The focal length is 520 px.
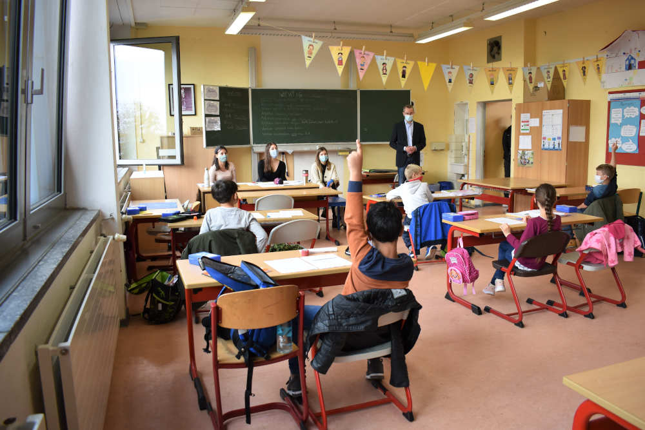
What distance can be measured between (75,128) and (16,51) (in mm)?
1494

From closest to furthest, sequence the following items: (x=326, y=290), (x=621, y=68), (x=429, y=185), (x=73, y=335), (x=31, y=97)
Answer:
(x=73, y=335) < (x=31, y=97) < (x=326, y=290) < (x=621, y=68) < (x=429, y=185)

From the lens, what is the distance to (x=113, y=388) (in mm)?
2922

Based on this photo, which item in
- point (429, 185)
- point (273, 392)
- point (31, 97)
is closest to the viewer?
point (31, 97)

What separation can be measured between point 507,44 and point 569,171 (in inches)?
100

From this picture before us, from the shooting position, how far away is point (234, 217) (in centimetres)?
371

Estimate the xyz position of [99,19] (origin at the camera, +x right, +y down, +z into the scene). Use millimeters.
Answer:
(-1540, -1347, 3572)

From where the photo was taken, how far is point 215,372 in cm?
238

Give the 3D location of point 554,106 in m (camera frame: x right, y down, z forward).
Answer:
(3.42, -1.61, 7.66)

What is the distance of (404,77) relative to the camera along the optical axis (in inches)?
293

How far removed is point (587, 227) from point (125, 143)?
197 inches

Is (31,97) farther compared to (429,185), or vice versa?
(429,185)

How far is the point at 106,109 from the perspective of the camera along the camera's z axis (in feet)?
11.9

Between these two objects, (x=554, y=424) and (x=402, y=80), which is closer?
(x=554, y=424)

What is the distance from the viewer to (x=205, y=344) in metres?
3.48

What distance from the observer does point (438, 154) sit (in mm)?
10555

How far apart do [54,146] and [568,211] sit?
4.30 m

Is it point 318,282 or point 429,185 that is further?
point 429,185

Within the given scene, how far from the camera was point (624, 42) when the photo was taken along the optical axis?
6910 mm

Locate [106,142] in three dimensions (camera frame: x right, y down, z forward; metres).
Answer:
(-1.53, -0.51, 3.66)

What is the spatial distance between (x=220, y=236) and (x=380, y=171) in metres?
6.32

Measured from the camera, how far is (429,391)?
2863mm

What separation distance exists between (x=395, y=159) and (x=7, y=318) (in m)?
9.34
